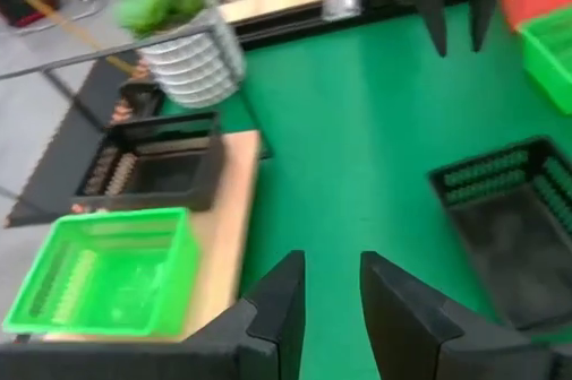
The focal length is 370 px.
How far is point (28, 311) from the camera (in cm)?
32.1
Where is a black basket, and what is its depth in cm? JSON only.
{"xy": [563, 264], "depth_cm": 31.1}
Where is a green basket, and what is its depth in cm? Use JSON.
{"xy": [110, 278], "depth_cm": 38.2}
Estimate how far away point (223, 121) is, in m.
0.540
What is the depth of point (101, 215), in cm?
35.3
